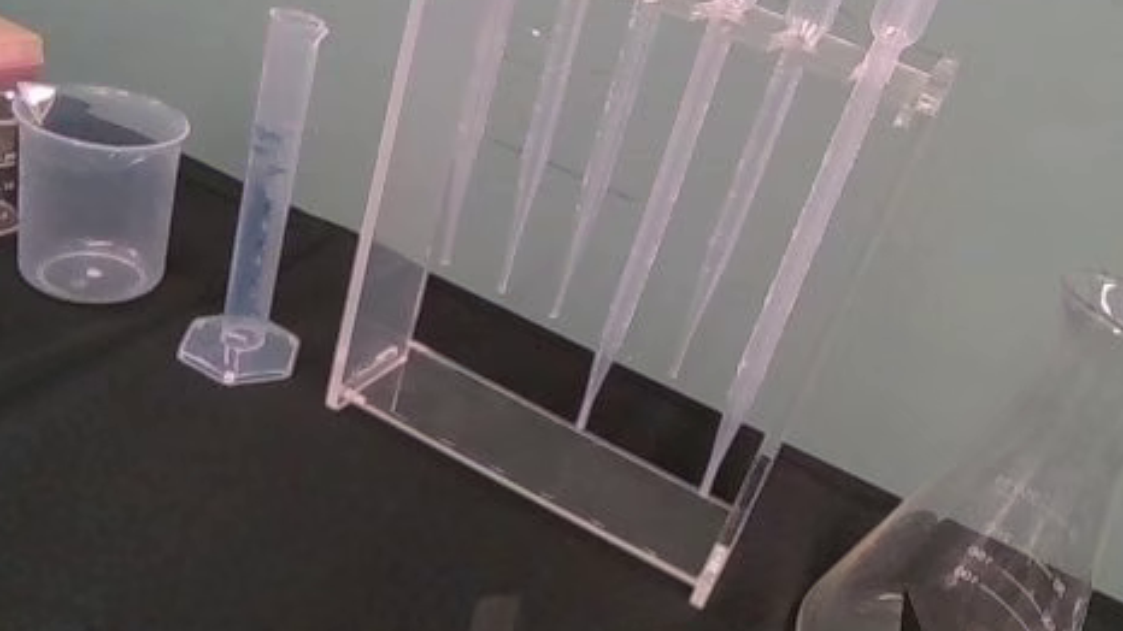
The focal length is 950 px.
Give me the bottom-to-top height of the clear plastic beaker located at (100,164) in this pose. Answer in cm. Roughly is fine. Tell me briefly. It stands 7cm high.
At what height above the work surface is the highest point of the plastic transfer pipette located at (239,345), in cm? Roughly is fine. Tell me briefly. Its top is 13cm up.
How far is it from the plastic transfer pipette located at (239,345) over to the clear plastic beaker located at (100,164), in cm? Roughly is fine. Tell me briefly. It's about 8cm.
